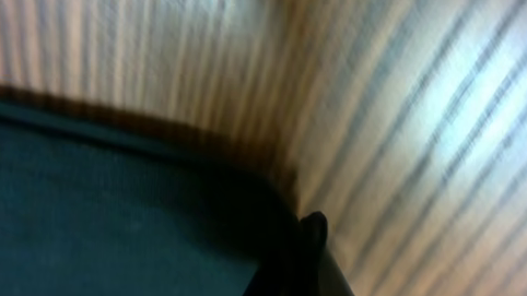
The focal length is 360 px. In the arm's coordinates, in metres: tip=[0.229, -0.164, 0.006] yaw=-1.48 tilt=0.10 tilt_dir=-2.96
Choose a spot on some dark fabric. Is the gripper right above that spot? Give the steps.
Dark fabric: at (115, 233)
Going straight down, the gripper lands at: (296, 219)
Offset right in the picture: about -0.052 m
Offset up in the picture: about 0.001 m
Picture right, in the arm's axes = (cos(yaw), sin(yaw)) = (cos(-1.48), sin(-1.48)) = (0.091, -0.996)
Picture up, in the arm's axes = (-sin(yaw), cos(yaw)) = (0.996, 0.091)
Move = offset right * picture right + offset up * picture up = -0.052 * (0.091, -0.996) + 0.001 * (0.996, 0.091) = (-0.004, 0.052) m
Target = tip + move = (0.229, -0.164) + (-0.004, 0.052) = (0.225, -0.112) m
Length of the move = sqrt((-0.004)^2 + 0.052^2) = 0.052 m
Lined up (within 0.02 m)? 0.052 >= 0.02, so no
